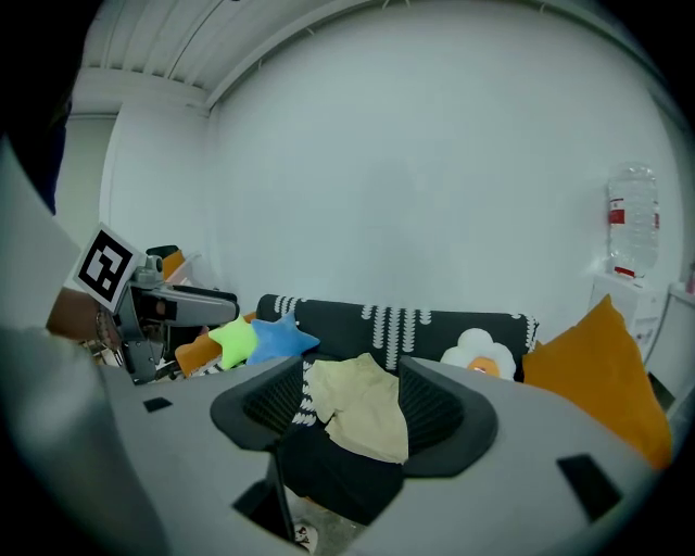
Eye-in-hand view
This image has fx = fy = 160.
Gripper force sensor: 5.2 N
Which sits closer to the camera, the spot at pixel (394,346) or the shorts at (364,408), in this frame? The shorts at (364,408).
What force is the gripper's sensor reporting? The gripper force sensor reports 5.2 N.
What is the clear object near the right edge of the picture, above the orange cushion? It is a large clear plastic water bottle.
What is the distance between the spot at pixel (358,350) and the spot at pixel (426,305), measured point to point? About 370 millimeters.
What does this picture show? A fisheye view from a gripper shows a pale yellow garment between its jaws, in front of a black and white patterned sofa with colorful cushions against a white wall.
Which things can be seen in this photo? A pale yellow garment, a dark sofa, star-shaped, flower-shaped and orange cushions, a large clear water bottle, gripper jaws and a black and white square marker are in view.
